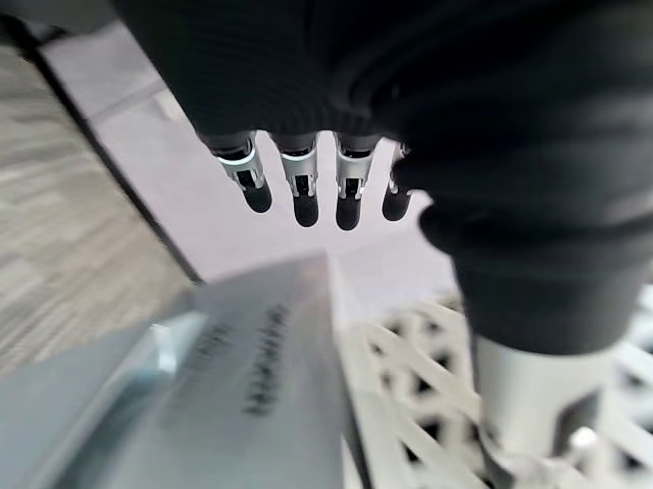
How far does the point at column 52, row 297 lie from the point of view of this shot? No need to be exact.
79 cm
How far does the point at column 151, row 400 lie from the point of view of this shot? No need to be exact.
12 cm
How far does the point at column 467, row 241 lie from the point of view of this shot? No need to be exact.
6 cm
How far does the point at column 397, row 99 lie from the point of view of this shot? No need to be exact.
5 cm
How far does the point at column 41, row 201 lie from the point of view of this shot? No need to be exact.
84 cm
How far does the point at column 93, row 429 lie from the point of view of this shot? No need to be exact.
12 cm
